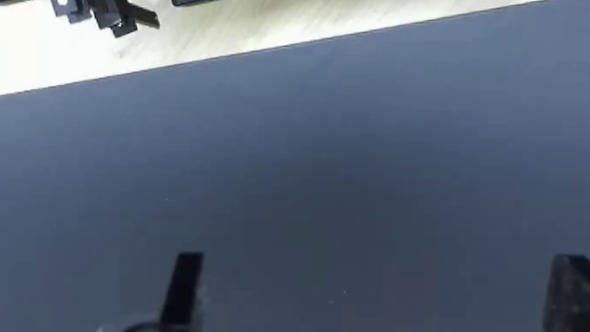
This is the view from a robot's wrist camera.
<question>Can you estimate how far the point at (18,152) is from the point at (415,258) in centimeters? Number only.</question>
<answer>36.9</answer>
<question>Between the point at (325,271) and the point at (557,300), what's closest to the camera?</question>
<answer>point at (557,300)</answer>
<question>Looking at this photo, what's the depth of the point at (415,258) in centimeters? Number only.</question>
<answer>57.1</answer>
<question>Figure out whether the point at (56,35) or the point at (119,136) is nearer the camera.</question>
<answer>point at (119,136)</answer>
<question>How far is the point at (219,174) from where the picture was taken in centimeters? Number only.</question>
<answer>56.1</answer>
<question>depth from camera for the point at (18,152)
I need it in centimeters. Number only.</question>
<answer>56.2</answer>
<question>Give the 3D distance separating the point at (56,35) and the point at (219,174). I need it in centimeters. Number only.</question>
<answer>87.6</answer>
<question>How far apart, point to point, are the point at (557,300) and the point at (325,271) in centimeters? Number only.</question>
<answer>42.2</answer>
